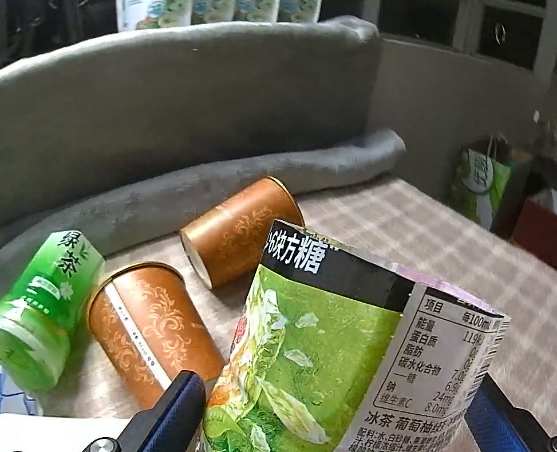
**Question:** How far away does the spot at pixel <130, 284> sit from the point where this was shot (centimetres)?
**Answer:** About 18.5 centimetres

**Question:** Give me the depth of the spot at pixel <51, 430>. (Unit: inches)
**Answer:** About 4.3 inches

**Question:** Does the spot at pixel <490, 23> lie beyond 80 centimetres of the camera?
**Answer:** Yes

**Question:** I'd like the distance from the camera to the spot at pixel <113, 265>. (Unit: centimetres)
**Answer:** About 30.3 centimetres

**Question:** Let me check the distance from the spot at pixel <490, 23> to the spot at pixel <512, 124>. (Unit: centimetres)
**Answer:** About 124.3 centimetres

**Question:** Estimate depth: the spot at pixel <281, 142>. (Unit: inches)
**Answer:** About 16.6 inches

